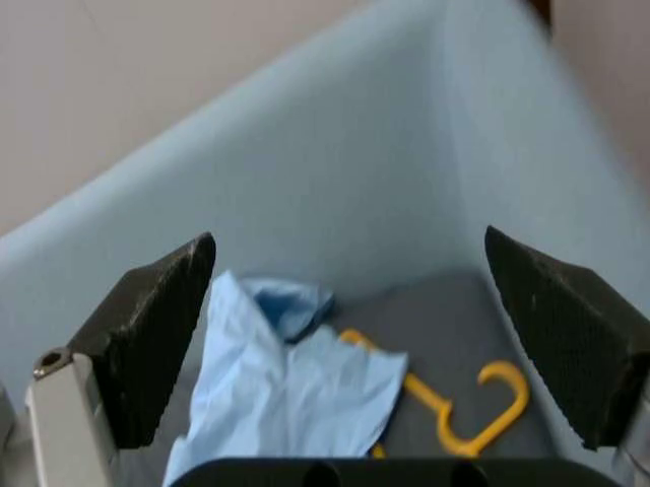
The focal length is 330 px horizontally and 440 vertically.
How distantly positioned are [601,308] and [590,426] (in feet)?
0.070

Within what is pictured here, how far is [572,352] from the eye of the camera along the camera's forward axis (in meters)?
0.083

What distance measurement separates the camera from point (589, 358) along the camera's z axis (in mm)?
78

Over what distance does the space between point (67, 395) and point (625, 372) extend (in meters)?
0.114

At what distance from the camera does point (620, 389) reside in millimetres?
72

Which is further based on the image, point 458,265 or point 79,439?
point 458,265

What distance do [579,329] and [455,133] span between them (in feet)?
1.602

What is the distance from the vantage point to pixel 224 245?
659 millimetres

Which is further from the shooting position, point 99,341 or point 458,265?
point 458,265

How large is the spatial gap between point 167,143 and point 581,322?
654 mm

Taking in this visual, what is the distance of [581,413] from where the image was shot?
0.081 metres

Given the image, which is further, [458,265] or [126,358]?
[458,265]

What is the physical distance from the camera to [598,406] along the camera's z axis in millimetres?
76

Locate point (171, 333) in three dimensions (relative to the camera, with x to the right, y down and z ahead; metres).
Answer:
(-0.042, 0.018, 0.093)

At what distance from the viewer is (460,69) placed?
18.63 inches

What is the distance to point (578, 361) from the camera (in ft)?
0.268

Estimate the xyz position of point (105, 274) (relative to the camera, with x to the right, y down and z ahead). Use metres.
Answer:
(-0.474, 0.048, 0.725)
